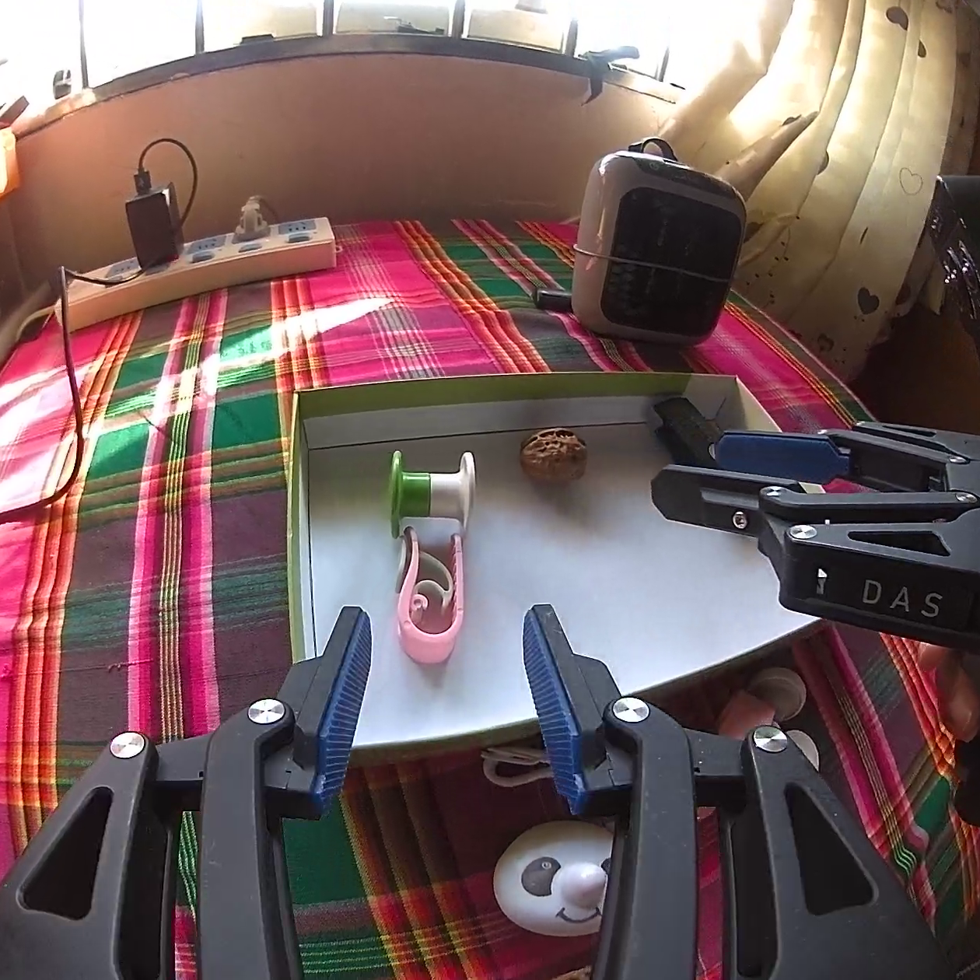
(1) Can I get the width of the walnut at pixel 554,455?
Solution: 1.1 in
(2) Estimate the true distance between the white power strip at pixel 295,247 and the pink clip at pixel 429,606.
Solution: 12.4 in
